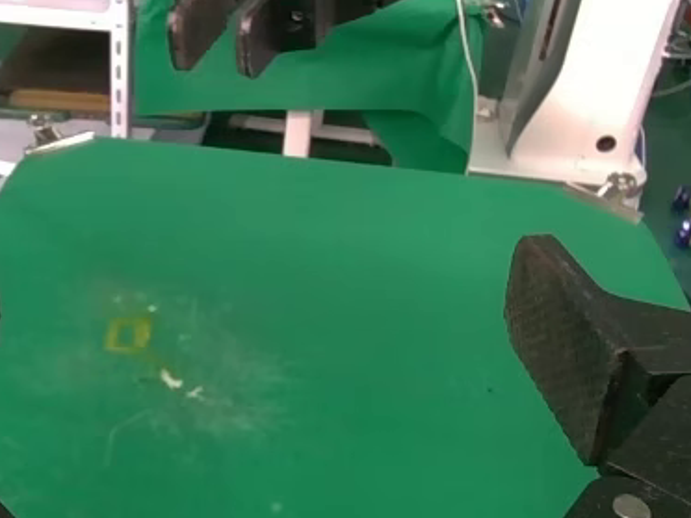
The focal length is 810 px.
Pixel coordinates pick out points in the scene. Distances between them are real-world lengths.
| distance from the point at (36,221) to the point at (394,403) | 12.4 inches |
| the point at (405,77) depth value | 51.5 inches |
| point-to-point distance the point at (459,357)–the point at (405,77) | 31.2 inches |
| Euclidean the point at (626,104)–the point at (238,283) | 54.3 inches |
